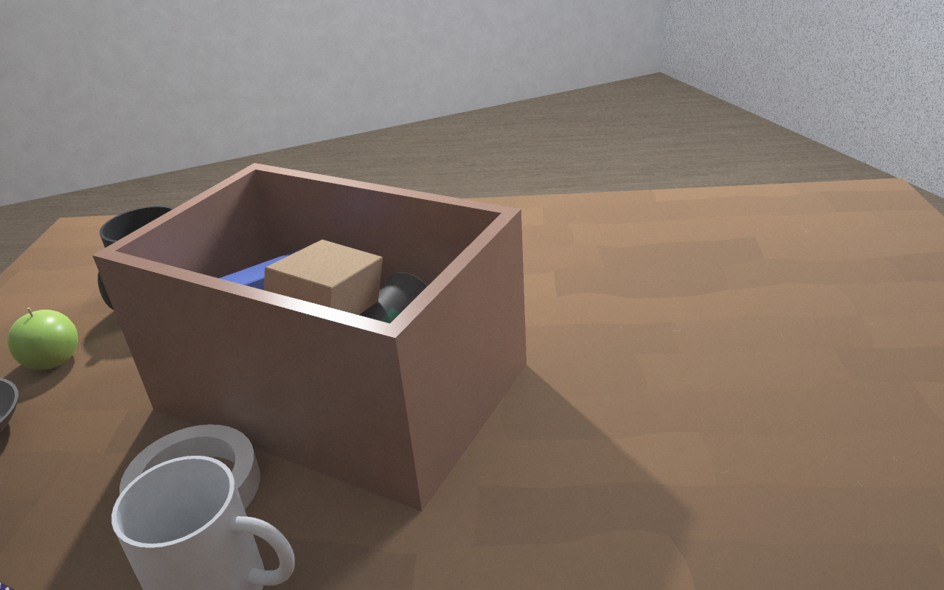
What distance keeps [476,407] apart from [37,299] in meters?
0.59

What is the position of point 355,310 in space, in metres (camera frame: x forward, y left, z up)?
(0.629, 0.097, -0.013)

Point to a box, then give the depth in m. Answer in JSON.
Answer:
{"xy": [328, 276], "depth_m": 0.596}

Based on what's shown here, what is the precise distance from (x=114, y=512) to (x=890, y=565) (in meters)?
0.53

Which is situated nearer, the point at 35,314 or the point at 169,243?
the point at 169,243

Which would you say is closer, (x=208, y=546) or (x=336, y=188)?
(x=208, y=546)

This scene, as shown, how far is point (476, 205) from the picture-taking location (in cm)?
65.7

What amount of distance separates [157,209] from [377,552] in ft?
1.68

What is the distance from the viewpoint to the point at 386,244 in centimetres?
72.5

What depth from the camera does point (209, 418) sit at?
67.8 cm

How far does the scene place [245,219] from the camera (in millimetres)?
761

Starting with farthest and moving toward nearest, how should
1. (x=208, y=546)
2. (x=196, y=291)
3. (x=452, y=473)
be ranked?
(x=452, y=473), (x=196, y=291), (x=208, y=546)

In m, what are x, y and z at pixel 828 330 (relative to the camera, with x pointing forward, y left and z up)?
(0.751, -0.355, -0.036)

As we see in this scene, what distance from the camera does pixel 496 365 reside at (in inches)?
26.36

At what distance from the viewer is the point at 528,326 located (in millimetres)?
792

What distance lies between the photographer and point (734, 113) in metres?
3.78

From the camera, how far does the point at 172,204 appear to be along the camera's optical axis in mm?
3324

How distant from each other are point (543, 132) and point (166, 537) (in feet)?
11.13
